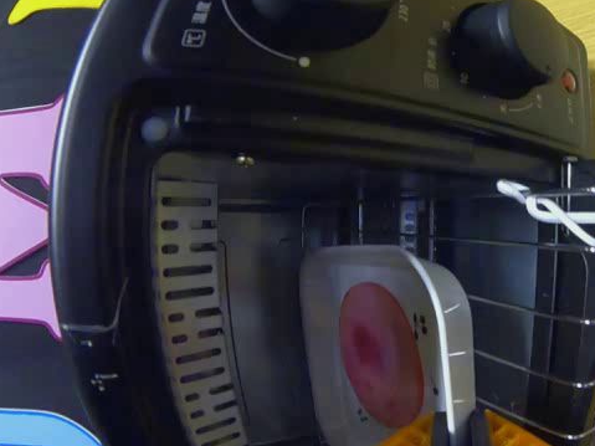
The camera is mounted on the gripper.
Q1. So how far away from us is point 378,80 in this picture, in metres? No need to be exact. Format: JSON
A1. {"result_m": 0.09}

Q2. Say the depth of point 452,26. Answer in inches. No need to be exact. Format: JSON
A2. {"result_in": 4}

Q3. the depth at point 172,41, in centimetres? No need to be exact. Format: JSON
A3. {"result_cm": 8}

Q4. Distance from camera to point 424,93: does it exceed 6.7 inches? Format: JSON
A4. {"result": false}

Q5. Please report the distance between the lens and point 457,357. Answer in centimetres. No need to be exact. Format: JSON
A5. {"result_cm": 12}

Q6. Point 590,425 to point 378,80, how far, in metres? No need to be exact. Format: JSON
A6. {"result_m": 0.17}

